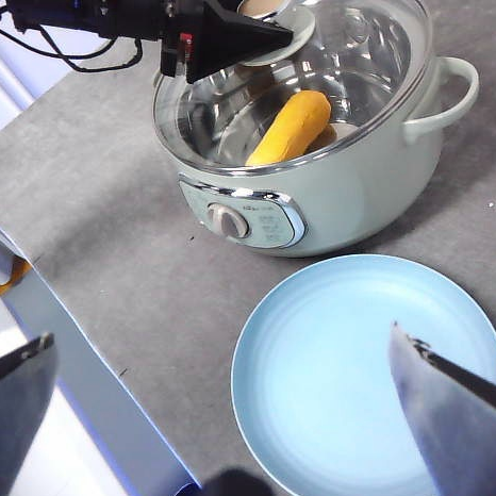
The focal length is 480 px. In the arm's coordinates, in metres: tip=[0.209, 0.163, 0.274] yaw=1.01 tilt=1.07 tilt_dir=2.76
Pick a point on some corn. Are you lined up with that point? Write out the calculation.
Corn: pixel (291, 127)
Where the gripper would land if it went straight down: below the image
Error right in the image ≈ 0.009 m
Error up in the image ≈ 0.308 m
Image right, in the arm's axes = (cos(yaw), sin(yaw)) = (cos(1.01), sin(1.01)) = (0.532, 0.847)
Image up, in the arm's axes = (-sin(yaw), cos(yaw)) = (-0.847, 0.532)
Move = error right · image right + error up · image up = 0.009 · (0.532, 0.847) + 0.308 · (-0.847, 0.532) = (-0.256, 0.171) m
Target = tip + move = (0.209, 0.163) + (-0.256, 0.171) = (-0.047, 0.334) m
Distance to move = √((-0.256)² + 0.171²) = 0.308 m
Lined up (within 0.02 m)? 0.308 ≥ 0.02, so no
